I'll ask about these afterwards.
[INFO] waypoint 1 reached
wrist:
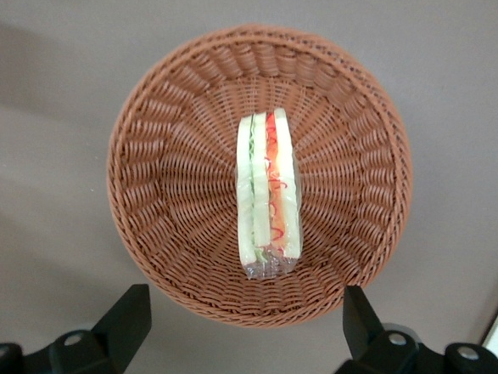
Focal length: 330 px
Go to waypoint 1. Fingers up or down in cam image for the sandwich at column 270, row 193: Up
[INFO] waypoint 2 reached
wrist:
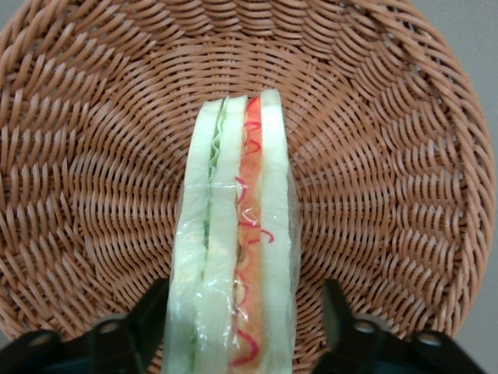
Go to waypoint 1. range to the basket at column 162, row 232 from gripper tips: 0.22 m
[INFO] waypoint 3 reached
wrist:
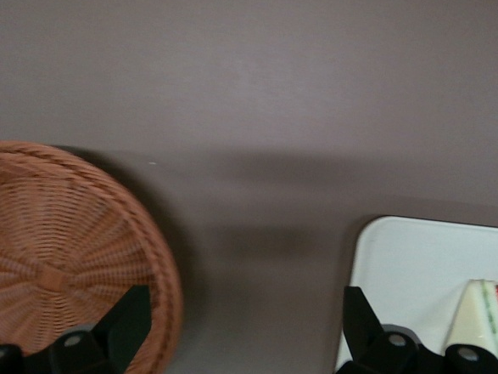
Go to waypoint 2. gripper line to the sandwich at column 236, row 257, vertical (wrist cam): Up by 0.03 m
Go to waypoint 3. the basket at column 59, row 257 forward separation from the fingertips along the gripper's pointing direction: 0.18 m
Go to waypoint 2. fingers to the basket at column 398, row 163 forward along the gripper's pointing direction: 0.05 m
